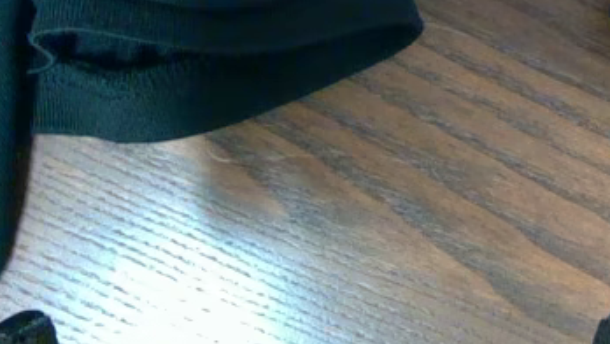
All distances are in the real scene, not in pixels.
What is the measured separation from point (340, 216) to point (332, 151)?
2.0cm

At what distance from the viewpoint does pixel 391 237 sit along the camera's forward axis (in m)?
0.171

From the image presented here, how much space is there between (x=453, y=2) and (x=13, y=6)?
0.392 feet

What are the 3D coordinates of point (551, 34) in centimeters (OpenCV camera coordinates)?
(7.3, -4.1, 16.3)

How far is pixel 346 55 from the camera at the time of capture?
156 mm

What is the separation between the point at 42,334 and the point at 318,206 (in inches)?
3.57

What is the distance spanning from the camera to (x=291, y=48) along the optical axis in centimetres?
15.3

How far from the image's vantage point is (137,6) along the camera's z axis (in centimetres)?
14.7

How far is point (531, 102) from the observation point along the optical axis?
0.543 ft

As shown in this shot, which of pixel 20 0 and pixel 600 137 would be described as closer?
pixel 20 0

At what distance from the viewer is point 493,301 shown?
0.567 feet

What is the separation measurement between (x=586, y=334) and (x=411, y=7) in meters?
0.113

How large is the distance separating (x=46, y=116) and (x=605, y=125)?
16.4 centimetres

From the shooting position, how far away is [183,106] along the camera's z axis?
0.156 metres

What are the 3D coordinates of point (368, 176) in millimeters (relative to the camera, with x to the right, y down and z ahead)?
(19, 1, 169)

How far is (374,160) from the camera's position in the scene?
16.9 centimetres

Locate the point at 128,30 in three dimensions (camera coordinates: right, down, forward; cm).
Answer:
(-4.5, -3.6, 14.6)

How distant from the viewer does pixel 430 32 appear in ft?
0.538

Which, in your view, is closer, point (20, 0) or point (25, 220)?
point (20, 0)

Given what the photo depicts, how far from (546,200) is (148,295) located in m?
0.123
